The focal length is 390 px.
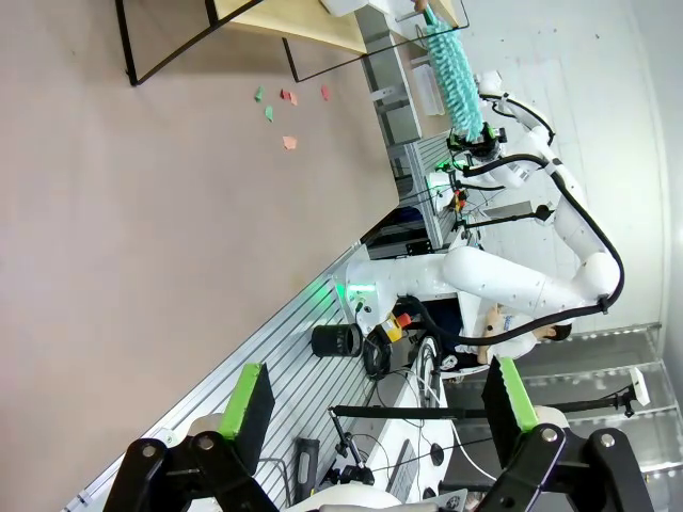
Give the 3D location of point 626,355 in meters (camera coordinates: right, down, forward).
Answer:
(2.890, 0.957, 3.119)

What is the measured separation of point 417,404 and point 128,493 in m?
1.218

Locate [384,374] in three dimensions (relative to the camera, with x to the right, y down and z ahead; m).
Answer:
(0.131, 0.362, 1.201)

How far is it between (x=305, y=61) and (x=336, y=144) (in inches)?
8.02

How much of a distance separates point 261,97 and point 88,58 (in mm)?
335

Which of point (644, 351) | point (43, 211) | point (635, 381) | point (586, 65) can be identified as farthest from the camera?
point (644, 351)

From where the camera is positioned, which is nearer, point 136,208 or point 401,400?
point 136,208

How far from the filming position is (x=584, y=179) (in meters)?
3.055

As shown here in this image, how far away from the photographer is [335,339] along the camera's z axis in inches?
35.60

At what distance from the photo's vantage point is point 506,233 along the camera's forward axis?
3483mm

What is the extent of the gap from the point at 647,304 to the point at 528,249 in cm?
158.6

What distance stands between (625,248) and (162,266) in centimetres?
404.5

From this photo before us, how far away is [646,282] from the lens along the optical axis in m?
3.141

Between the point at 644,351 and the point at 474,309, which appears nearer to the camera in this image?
the point at 474,309

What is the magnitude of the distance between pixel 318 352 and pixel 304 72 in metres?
0.650

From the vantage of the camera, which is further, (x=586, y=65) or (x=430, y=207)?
(x=586, y=65)

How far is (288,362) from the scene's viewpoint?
84.0 centimetres

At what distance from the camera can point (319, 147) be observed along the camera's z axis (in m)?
0.779

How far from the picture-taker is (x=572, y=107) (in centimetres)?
282.6

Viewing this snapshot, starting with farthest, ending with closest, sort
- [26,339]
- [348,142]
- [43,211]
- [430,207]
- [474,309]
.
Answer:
[474,309]
[430,207]
[348,142]
[43,211]
[26,339]

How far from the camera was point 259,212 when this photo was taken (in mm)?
597

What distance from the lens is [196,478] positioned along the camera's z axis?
0.286ft

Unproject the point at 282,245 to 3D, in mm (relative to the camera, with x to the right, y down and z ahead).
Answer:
(-103, -27, 640)
